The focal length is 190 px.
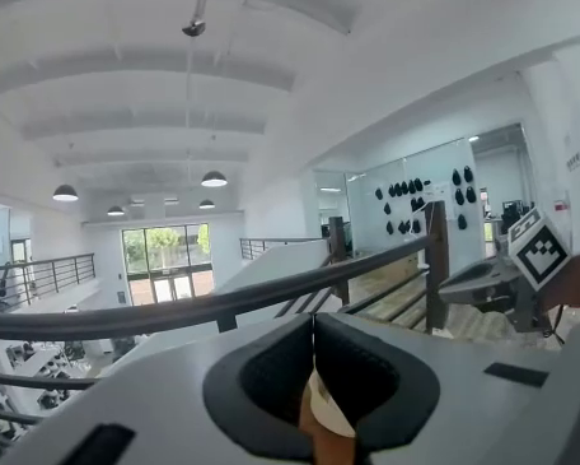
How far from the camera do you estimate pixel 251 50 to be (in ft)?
6.57

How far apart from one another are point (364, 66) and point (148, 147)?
4.80 metres

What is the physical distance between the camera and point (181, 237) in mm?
6517

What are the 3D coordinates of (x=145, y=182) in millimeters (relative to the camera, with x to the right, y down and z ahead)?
(-4286, -1393, 4915)

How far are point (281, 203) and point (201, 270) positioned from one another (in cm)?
477.4

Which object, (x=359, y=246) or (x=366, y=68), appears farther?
(x=359, y=246)

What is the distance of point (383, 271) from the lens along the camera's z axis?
130.53 inches

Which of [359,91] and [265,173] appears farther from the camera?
[265,173]

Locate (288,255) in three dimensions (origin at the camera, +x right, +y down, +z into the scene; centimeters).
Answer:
(-2.3, 25.3, 210.8)

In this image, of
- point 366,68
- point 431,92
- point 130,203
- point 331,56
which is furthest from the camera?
point 130,203

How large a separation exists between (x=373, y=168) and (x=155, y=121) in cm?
455.1

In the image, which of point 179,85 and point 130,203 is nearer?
point 179,85

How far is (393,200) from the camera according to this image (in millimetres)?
3435

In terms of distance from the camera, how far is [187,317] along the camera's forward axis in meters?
0.52

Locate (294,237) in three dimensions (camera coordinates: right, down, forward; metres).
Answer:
(0.083, 0.098, 3.662)

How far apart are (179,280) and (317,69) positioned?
753.8 cm

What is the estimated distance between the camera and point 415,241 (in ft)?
3.62

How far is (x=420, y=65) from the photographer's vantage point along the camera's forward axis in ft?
3.43

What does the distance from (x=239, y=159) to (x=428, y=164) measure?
4593 mm

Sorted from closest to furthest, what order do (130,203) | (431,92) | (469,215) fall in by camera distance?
(431,92) → (469,215) → (130,203)

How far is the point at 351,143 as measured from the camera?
2094 millimetres

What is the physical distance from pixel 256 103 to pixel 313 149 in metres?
1.82

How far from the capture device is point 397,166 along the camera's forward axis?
325.0 centimetres
